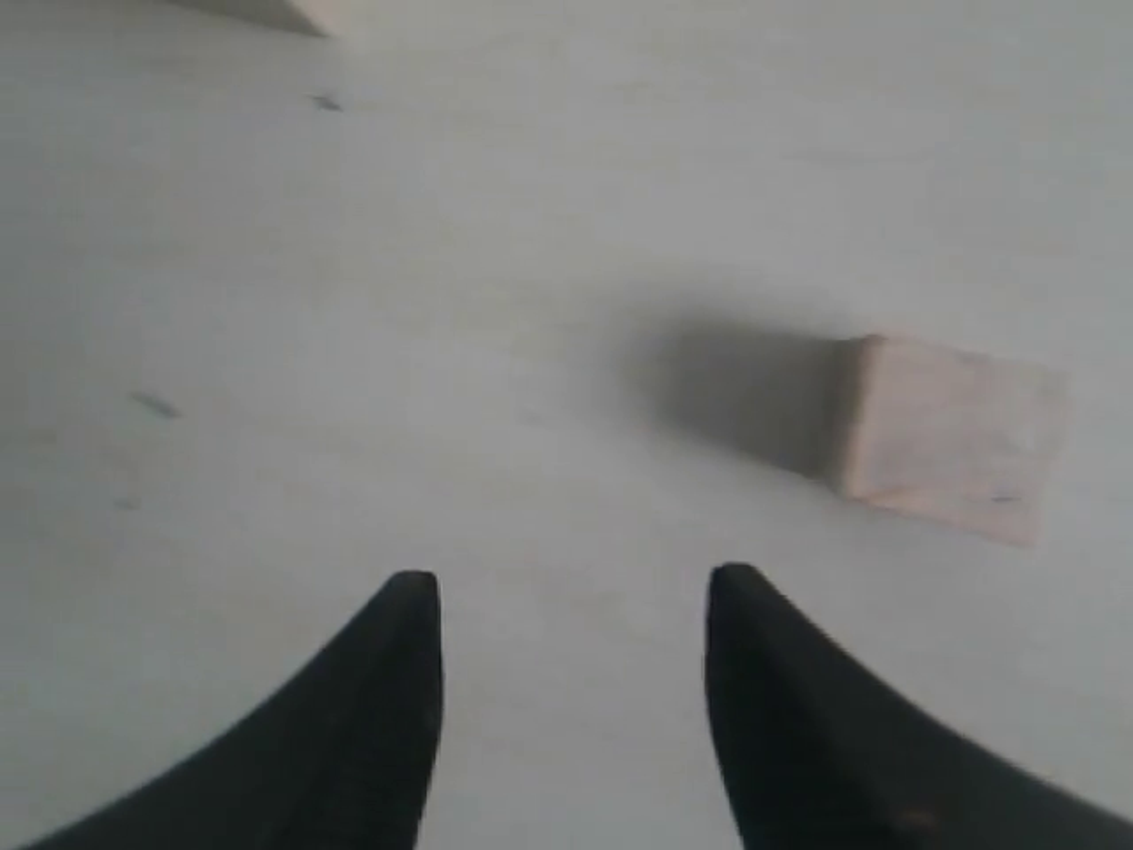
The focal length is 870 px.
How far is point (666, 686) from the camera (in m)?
0.24
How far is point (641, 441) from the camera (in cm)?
24.2
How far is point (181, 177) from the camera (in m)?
0.26
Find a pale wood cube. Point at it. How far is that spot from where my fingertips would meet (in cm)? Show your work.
Where the fingertips would meet: at (575, 637), depth ~ 12.0 cm
Pale wood cube: at (953, 432), depth ~ 19.1 cm
Ahead = object depth - fingertip depth = 19.1 - 12.0 = 7.1 cm
Right of the fingertips ~ 8.3 cm
Down from the fingertips ~ -2.5 cm
Total distance = sqrt(ahead**2 + right**2 + down**2) = sqrt(7.1**2 + 8.3**2 + (-2.5)**2) = 11.2 cm
